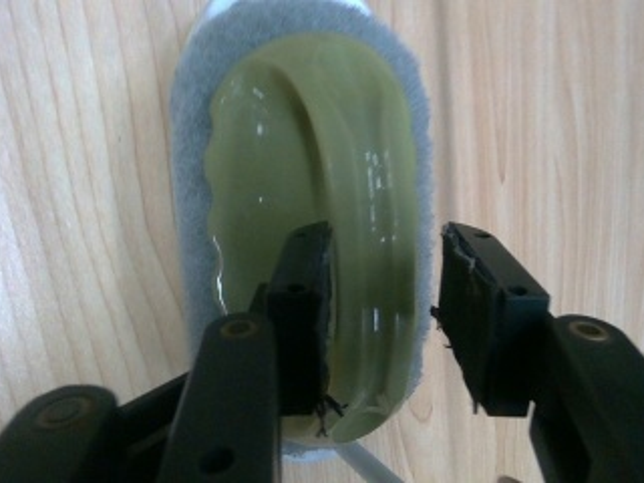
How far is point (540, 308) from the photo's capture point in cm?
7.2

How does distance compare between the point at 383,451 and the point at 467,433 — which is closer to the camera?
the point at 383,451

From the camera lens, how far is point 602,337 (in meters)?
0.065

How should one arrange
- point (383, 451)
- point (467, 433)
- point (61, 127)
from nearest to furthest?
point (61, 127) → point (383, 451) → point (467, 433)

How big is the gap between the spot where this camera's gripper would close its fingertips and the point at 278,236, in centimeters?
2.7

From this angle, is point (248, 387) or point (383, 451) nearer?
point (248, 387)

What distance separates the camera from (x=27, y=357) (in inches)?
5.34

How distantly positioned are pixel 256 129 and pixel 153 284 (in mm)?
73

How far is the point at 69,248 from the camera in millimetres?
137

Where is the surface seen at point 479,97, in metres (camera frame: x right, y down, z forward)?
(0.078, -0.071, 0.211)

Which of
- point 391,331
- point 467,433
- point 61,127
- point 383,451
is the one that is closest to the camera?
point 391,331

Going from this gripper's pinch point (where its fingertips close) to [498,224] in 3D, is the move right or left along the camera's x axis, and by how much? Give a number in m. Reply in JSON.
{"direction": "right", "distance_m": 0.080}

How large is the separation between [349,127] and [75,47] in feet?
0.299

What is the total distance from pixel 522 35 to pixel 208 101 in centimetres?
18.0

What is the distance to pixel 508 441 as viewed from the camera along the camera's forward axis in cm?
26.0

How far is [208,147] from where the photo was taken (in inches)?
4.57

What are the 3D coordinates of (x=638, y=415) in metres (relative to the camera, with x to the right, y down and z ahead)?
(0.038, 0.021, 0.050)

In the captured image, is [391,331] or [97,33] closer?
[391,331]

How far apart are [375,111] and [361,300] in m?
0.043

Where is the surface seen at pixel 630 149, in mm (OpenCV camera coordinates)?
(209, -62, 284)

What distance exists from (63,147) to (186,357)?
0.079 m

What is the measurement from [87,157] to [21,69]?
0.028 m

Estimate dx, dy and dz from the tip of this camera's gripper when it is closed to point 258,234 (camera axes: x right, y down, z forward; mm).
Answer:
(-31, -8, 2)

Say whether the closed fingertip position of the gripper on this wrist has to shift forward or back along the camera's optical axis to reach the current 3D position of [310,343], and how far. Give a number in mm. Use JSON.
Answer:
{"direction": "back", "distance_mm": 37}

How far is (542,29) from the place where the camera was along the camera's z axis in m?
0.226

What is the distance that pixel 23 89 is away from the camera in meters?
0.127

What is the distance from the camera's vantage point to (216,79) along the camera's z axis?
0.120 metres
